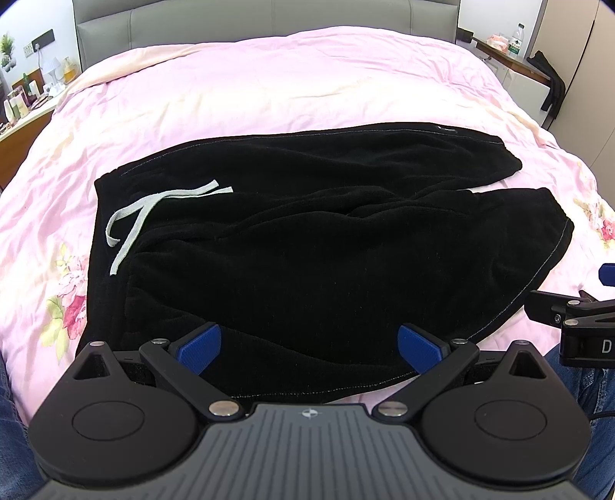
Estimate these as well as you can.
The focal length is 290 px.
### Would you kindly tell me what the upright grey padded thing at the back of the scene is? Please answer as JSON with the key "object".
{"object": "headboard"}

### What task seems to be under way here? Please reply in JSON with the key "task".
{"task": "folding or arranging a black garment on a bed"}

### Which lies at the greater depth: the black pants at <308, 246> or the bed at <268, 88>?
the bed

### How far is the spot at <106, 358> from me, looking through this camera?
roughly 7.4cm

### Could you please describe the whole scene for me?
A black garment with a pale drawstring is laid out on a bed with pink floral bedding and a grey padded headboard. Dark gripper hardware with blue pads is in the foreground, and there are surfaces holding small items on both sides of the bed.

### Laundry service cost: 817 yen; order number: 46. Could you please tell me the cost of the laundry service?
The laundry service costs 817 yen.

